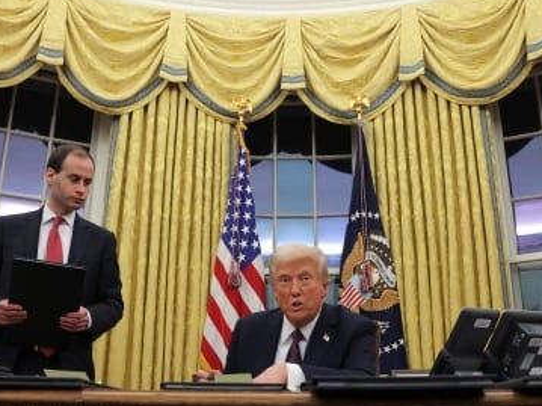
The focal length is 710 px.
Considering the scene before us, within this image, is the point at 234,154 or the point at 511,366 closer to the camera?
the point at 511,366

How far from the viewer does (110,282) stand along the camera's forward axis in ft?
8.23

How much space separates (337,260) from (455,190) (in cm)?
104

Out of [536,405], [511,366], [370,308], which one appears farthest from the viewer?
[370,308]

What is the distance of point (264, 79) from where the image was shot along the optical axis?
555cm

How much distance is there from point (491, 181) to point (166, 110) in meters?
2.46

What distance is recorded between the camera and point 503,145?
542cm

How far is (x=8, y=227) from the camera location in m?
2.47

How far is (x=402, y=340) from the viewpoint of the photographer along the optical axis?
15.1 ft

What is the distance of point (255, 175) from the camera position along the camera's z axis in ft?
19.0

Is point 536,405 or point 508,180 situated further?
point 508,180

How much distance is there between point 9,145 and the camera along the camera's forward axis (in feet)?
17.5

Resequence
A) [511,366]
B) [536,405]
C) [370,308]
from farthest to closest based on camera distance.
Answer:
[370,308]
[511,366]
[536,405]

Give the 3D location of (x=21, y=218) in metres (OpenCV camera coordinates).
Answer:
(-0.88, 0.05, 2.49)

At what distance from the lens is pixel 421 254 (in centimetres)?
488

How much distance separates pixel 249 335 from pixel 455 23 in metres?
3.79

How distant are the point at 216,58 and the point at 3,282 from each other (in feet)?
11.5

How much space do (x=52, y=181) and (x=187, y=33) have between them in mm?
3414

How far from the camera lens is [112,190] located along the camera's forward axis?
5059mm

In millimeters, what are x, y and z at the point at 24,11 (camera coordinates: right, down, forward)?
(-1831, -1426, 5214)

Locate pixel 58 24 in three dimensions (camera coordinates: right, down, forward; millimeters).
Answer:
(-1596, -1336, 5260)

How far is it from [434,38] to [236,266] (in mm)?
2351

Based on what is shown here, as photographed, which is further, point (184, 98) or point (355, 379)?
point (184, 98)
